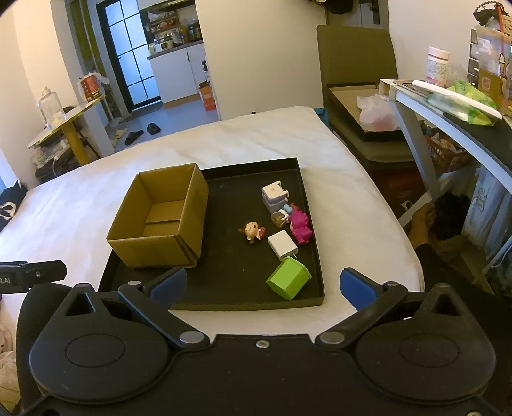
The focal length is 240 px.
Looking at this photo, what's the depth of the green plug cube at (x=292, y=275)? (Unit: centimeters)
34.0
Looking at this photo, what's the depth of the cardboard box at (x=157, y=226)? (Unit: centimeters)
48.9
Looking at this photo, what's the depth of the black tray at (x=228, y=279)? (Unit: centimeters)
39.3
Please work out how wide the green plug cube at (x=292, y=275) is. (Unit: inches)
1.9
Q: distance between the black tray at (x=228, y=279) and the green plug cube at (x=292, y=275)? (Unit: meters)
0.117
